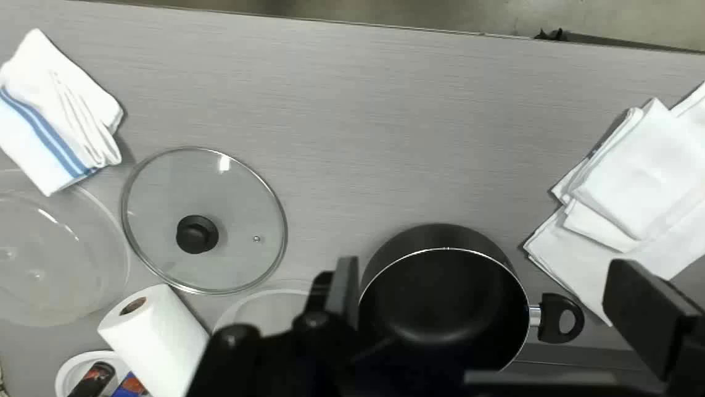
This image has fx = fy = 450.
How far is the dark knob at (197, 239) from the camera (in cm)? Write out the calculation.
Actual size: about 5.4 cm
Endpoints: (197, 215), (197, 253)
Apparent size = 253 - 215 = 38 px
Distance = focal length * actual size / apparent size = 450 * 5.4 / 38 = 63.9 cm
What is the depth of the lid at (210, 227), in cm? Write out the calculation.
Actual size: about 24.5 cm
Endpoints: (134, 170), (271, 272)
Apparent size = sqrt((271 - 134)^2 + (272 - 170)^2) = 171 px
Distance = focal length * actual size / apparent size = 450 * 24.5 / 171 = 64.5 cm
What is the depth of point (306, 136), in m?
0.631
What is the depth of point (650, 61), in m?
0.581
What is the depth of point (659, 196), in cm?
64.2
